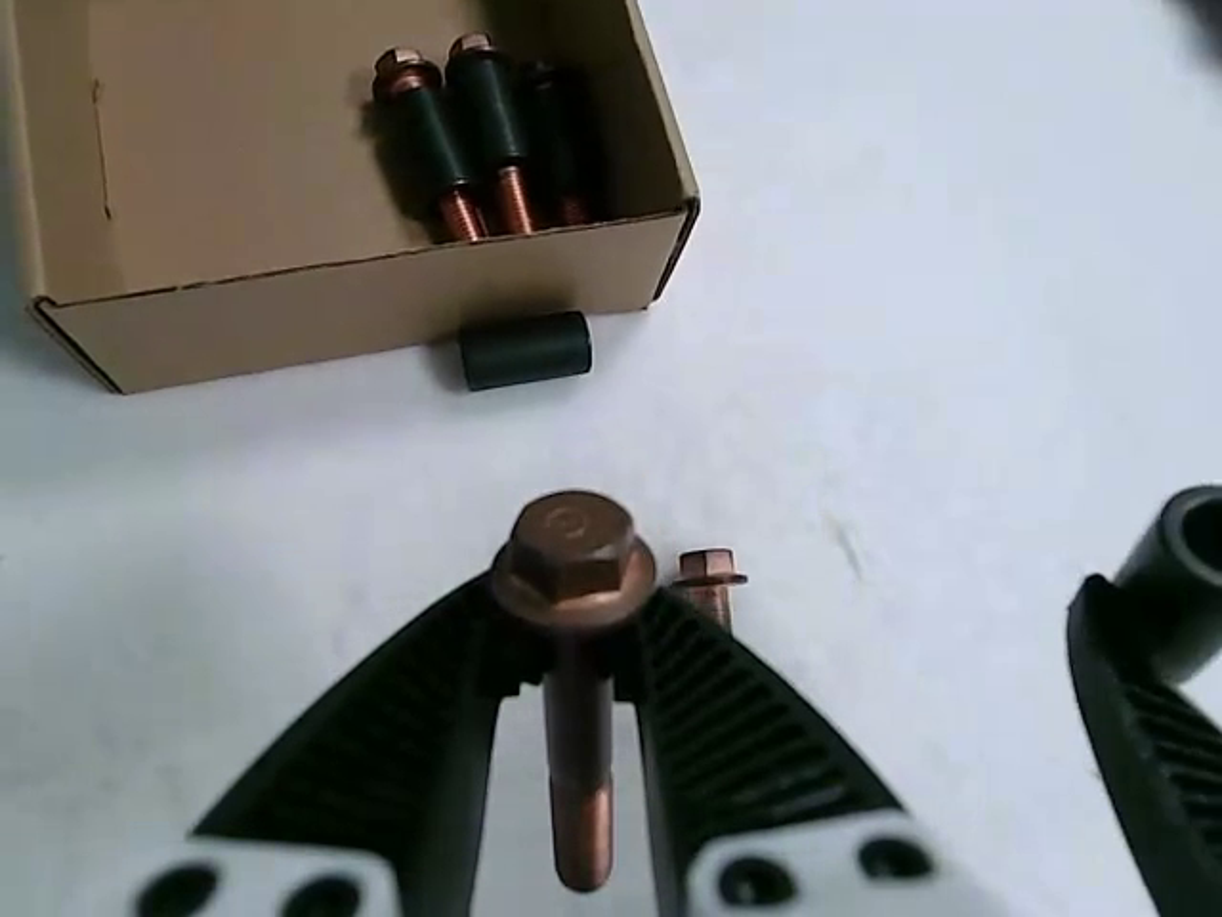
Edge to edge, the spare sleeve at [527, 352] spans 22 mm.
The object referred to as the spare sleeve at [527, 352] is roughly 44 mm long.
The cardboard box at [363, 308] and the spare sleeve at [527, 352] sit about 53 mm from each other.
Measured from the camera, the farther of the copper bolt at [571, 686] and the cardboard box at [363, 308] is the cardboard box.
